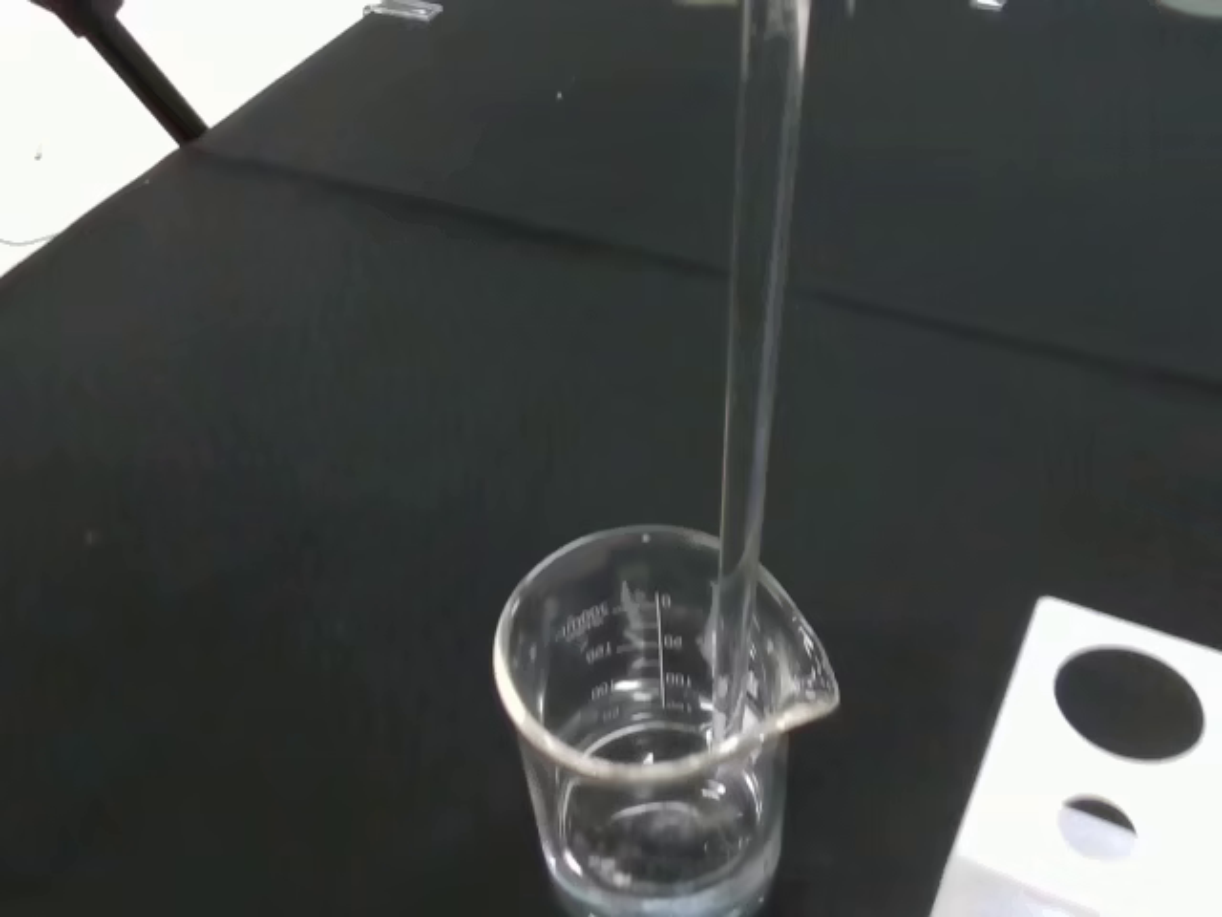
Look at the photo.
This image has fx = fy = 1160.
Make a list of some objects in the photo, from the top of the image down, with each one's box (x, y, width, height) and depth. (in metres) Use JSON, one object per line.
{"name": "glass beaker", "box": [495, 525, 343, 392], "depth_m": 0.311}
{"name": "white rack with holes", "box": [934, 598, 288, 319], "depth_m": 0.243}

